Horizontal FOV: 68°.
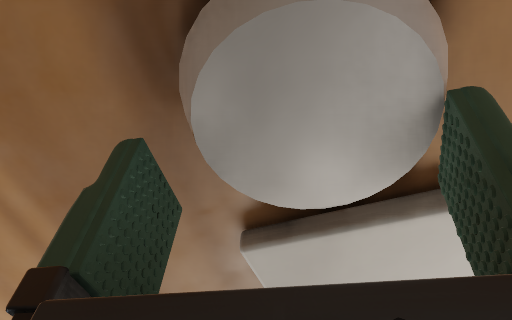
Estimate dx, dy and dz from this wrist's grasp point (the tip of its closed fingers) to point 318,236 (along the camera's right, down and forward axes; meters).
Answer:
(0.017, 0.036, 0.048)

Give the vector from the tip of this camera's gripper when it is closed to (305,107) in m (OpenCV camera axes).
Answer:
(0.001, -0.014, -0.027)

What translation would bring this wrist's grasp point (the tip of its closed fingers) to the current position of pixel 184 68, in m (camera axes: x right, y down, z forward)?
(-0.035, -0.028, -0.011)

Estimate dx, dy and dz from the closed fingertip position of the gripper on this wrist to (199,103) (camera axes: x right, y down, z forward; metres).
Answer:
(-0.029, -0.016, -0.018)

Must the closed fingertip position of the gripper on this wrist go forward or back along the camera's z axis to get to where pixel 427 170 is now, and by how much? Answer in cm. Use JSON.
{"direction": "forward", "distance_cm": 3.6}

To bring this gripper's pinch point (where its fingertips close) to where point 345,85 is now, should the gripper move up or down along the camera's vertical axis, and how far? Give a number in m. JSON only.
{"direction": "up", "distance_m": 0.019}

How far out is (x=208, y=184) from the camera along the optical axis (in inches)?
7.02

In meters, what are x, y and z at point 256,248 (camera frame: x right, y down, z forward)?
(0.000, 0.043, 0.187)

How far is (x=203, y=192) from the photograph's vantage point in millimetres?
182

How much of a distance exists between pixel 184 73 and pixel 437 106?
3.01 inches

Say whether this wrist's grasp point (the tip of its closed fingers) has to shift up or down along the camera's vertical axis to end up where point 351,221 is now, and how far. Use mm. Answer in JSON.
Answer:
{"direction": "down", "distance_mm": 29}

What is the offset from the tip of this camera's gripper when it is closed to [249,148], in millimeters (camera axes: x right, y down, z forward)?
(-14, -3, -17)

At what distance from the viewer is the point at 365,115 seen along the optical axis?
105 mm

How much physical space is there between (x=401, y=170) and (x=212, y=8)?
0.078m

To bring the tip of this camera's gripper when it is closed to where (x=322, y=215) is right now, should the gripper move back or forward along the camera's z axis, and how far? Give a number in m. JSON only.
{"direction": "forward", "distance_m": 0.054}

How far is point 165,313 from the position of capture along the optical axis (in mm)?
69

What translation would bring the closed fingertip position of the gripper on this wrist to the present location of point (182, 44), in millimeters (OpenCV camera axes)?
(-38, -40, 3)

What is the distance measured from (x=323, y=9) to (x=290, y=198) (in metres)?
0.064

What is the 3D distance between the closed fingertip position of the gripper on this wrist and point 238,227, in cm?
7.9

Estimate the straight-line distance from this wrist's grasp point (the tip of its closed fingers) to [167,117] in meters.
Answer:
0.056
